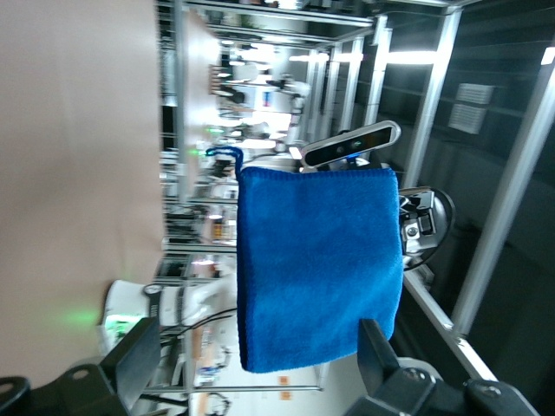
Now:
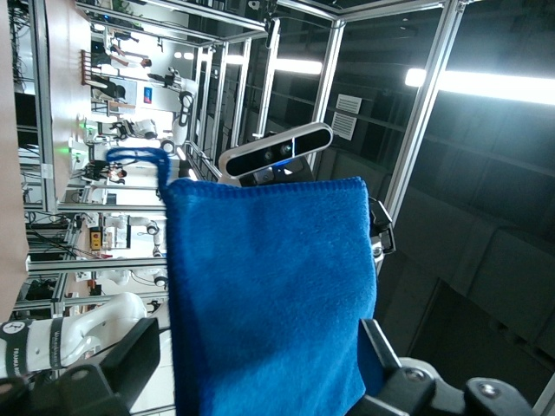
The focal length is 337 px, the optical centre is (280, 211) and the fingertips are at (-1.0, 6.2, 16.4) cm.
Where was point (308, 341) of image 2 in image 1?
[327, 280]
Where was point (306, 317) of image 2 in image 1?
[329, 265]
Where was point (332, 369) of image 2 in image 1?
[350, 308]
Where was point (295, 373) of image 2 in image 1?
[315, 300]
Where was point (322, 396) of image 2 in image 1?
[342, 326]
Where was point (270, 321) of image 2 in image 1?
[300, 262]
